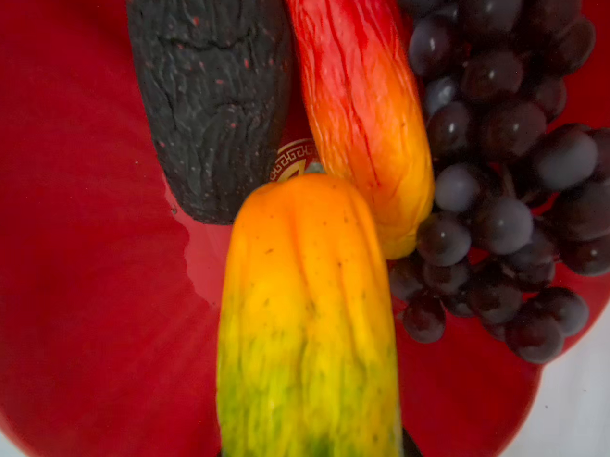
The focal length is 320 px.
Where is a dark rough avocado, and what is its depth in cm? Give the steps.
Pixel: (211, 39)
Edge pixels: (144, 106), (287, 106)
Apparent size = 287 - 144 = 143 px
Real size ~ 4.4 cm
Distance = focal length * real size / apparent size = 320 * 4.4 / 143 = 9.8 cm
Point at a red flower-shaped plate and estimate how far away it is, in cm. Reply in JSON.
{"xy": [18, 171], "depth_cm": 10.9}
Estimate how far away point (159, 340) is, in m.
0.14
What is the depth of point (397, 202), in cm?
10.9
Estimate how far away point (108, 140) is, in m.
0.13
